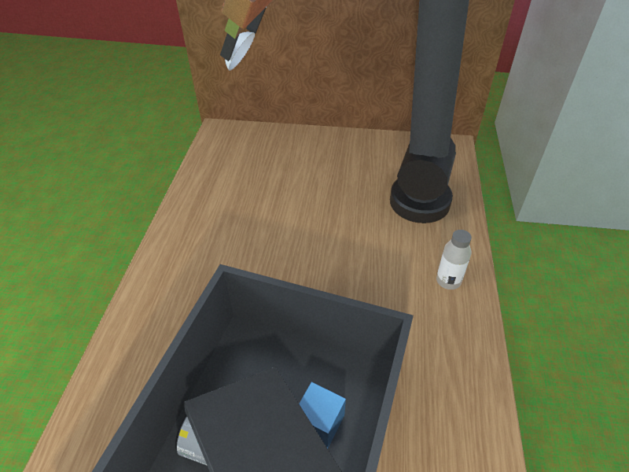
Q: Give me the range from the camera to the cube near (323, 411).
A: 25.7 in.
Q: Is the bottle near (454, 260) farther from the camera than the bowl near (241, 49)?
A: No.
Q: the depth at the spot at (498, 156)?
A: 86.2 in.
